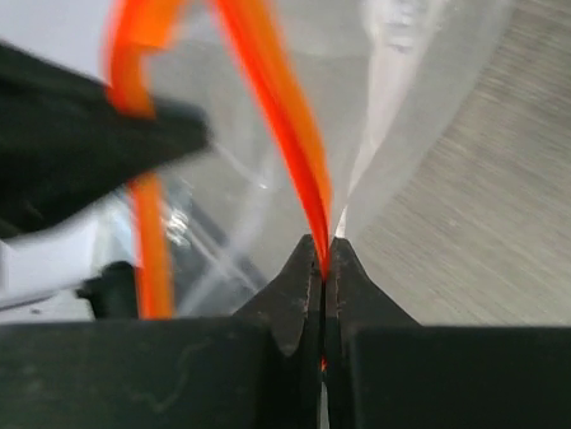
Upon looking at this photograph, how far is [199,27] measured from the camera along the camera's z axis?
0.560m

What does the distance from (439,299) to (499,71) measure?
17.0 cm

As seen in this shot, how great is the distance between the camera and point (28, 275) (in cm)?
82.4

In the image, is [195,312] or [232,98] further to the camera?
[195,312]

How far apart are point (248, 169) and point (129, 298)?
173 mm

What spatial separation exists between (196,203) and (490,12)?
0.408 m

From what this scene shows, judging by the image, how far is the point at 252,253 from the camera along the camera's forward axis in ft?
1.779

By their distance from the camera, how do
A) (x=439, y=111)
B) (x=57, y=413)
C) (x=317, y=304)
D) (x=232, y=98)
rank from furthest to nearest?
(x=232, y=98), (x=439, y=111), (x=317, y=304), (x=57, y=413)

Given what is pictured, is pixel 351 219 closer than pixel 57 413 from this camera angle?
No

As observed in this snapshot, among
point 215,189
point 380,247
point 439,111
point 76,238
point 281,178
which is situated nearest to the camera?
point 439,111

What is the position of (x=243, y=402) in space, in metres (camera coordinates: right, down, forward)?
(-0.003, 0.014, 0.039)

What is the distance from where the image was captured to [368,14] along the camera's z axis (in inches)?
15.23

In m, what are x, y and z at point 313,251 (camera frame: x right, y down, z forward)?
(0.007, 0.009, 0.127)

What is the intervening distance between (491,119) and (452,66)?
0.048 m

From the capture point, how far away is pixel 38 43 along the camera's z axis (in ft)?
2.080

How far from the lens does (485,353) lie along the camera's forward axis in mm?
33

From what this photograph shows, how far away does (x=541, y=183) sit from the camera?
0.297 meters

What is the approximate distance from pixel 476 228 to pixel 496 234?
1.5cm

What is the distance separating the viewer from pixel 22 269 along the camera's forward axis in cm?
81.0

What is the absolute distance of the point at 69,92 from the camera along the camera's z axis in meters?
0.179

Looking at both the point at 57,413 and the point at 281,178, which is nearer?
the point at 57,413

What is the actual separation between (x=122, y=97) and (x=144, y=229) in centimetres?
6.6

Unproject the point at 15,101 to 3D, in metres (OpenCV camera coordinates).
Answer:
(-0.086, -0.037, 0.167)
